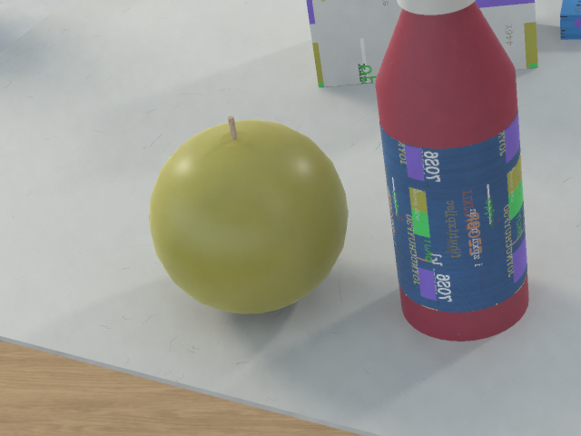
The surface at 529,109 is at a depth of 29.8 in.
The surface at 415,186 sits 22.8 in from the camera.
From the lens, the surface at 360,327 is about 24.9 in away.
The z-distance from the camera to the surface at 359,277 is 26.0 in.
